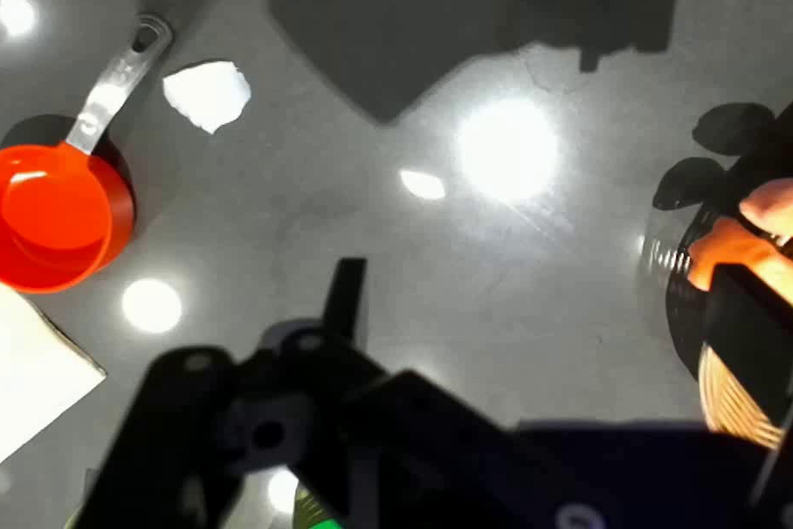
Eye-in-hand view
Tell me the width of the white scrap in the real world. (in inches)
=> 1.7
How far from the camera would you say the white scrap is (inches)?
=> 13.0
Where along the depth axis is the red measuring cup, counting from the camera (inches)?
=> 14.2
